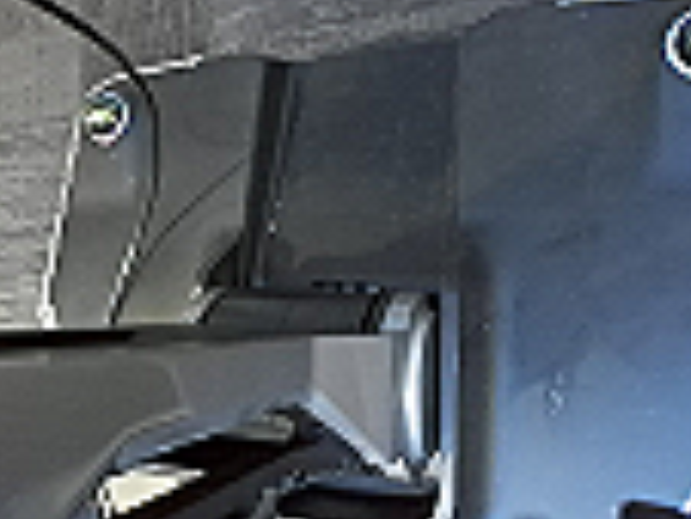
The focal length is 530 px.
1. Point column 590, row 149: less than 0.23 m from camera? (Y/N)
N
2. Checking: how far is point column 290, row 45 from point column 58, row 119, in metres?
Straight line: 0.464 m.
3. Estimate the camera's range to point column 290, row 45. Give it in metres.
Roughly 0.812 m from the viewpoint.
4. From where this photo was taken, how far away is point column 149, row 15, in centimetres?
Estimated at 91.3 cm.
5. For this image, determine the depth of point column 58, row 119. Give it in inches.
Roughly 38.1 in from the viewpoint.
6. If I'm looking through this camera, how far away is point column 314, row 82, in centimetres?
About 54.2 cm from the camera.
